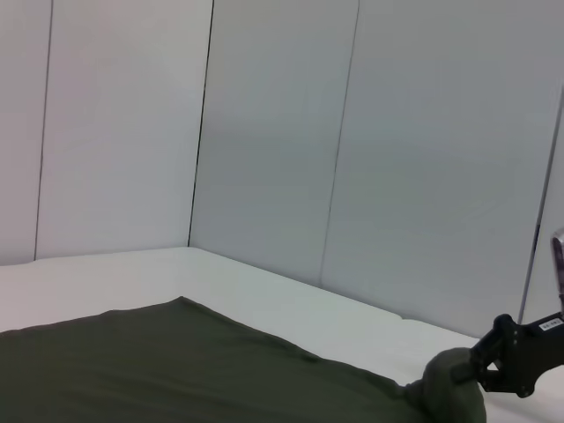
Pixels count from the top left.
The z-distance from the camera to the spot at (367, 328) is 863mm.
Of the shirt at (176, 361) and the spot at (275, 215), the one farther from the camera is the spot at (275, 215).
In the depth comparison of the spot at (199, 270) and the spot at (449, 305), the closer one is the spot at (449, 305).
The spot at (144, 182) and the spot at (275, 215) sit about 287mm from each other.
